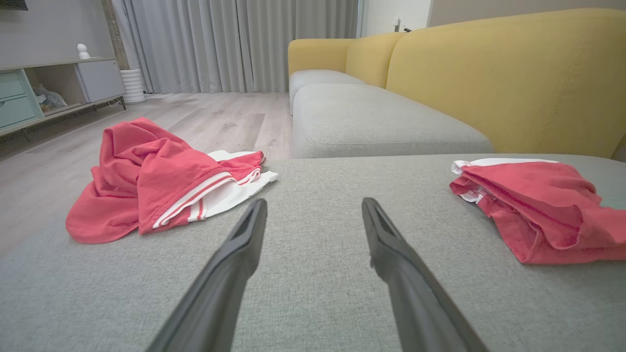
Operator: quick q: the spot at <110, 218> under 40 centimetres from the cam? (Y/N)
Robot: Y.
Operator: Can you tell me whether the spot at <128, 101> or the spot at <240, 28> is closer to the camera?
Robot: The spot at <128, 101>.
Operator: Tell me: the spot at <456, 214> or the spot at <417, 64>, which is nearer the camera?
Robot: The spot at <456, 214>.
Operator: Please identify which of the spot at <233, 285> and the spot at <357, 30> is nearest the camera.
Robot: The spot at <233, 285>.
Operator: Measure the spot at <456, 214> to the spot at <110, 218>, straight line. (in centimetres)
Robot: 37.7 centimetres.
Operator: Determine the distance from the spot at <417, 64> to the spot at <233, 285>. (in centimetres)
Robot: 138.8 centimetres.
